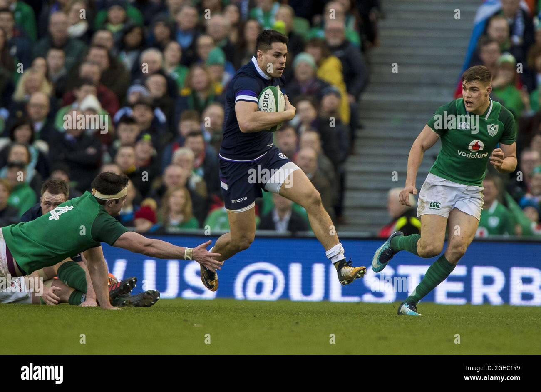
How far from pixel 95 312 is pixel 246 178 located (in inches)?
79.9

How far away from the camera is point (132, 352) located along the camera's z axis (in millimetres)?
5793

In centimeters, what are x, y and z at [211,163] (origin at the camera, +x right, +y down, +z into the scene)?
(-96, -53, 1321)

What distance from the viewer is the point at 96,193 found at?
780 cm

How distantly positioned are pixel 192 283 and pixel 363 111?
5.67 meters

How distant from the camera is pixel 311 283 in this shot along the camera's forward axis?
11297 millimetres

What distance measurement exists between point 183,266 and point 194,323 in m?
4.10

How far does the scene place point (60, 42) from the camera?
15445 millimetres

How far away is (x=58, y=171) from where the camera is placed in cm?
1294

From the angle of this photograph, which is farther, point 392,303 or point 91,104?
point 91,104

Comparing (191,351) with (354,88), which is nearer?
(191,351)

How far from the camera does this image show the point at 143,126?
14.1 m

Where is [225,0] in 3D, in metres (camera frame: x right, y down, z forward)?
(-0.87, -3.82, 15.90)

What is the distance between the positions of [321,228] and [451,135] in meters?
1.66

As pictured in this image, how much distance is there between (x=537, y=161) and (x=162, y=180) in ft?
19.6

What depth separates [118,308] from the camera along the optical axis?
828 centimetres

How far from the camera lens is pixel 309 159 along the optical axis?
12.4 meters

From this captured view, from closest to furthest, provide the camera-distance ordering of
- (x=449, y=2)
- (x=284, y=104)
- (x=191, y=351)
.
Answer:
1. (x=191, y=351)
2. (x=284, y=104)
3. (x=449, y=2)

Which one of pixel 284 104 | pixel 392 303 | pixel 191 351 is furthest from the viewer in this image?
pixel 392 303

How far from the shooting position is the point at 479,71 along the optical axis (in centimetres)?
810

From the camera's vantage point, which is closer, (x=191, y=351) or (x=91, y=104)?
(x=191, y=351)

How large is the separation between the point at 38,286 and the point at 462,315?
15.4ft

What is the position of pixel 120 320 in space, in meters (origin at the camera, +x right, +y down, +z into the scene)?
(-1.34, 1.11, 7.26)
